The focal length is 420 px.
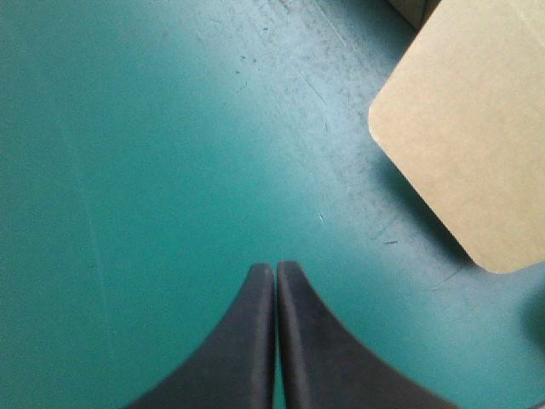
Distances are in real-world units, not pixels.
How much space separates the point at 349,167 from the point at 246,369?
0.253 m

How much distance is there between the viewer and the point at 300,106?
1.069ft

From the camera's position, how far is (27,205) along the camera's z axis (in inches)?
14.69

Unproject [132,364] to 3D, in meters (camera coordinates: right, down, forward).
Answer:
(-0.105, 0.139, 0.326)

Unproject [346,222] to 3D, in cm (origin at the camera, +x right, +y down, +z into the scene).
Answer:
(5.6, 2.9, 30.4)

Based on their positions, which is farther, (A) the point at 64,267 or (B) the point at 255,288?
(A) the point at 64,267

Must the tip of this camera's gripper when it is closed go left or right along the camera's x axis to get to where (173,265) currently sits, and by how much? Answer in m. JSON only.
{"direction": "left", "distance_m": 0.077}

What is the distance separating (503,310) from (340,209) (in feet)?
0.398

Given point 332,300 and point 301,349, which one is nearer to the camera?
point 301,349

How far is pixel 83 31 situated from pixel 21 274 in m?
0.221

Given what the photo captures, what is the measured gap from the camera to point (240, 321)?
85 millimetres

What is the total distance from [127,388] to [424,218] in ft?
0.834

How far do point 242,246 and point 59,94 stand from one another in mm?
221

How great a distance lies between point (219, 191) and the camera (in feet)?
1.088

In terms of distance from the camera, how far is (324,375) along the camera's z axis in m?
0.066

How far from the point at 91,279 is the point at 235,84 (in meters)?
0.198

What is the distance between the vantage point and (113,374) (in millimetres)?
328

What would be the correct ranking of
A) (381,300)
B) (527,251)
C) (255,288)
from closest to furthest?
(255,288), (527,251), (381,300)

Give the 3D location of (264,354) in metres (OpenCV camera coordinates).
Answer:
(-0.001, 0.030, 0.075)

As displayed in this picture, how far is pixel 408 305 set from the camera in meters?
0.286

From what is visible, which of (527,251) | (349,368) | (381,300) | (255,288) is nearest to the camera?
(349,368)

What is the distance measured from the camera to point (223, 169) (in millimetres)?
334

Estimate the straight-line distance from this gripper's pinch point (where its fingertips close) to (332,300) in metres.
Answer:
0.190

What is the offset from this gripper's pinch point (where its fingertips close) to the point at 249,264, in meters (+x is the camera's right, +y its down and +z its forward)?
(-0.016, 0.030, 0.196)

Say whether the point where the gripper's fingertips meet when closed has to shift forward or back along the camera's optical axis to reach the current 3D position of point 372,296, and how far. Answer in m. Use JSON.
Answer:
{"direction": "forward", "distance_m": 0.172}

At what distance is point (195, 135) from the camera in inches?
13.54

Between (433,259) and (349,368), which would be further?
(433,259)
